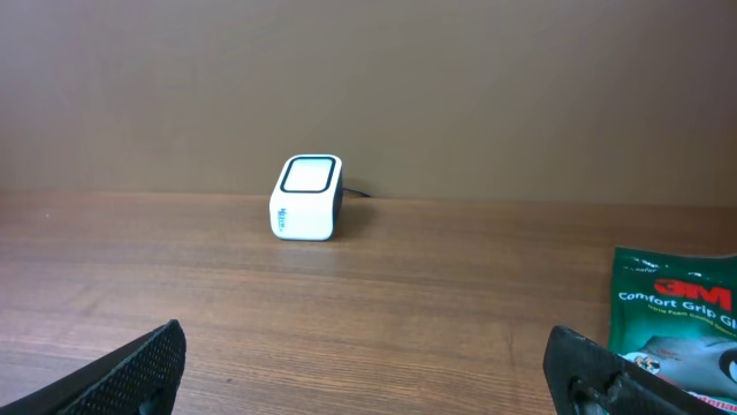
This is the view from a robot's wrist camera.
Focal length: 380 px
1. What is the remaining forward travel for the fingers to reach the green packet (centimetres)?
19.3
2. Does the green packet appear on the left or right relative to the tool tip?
right
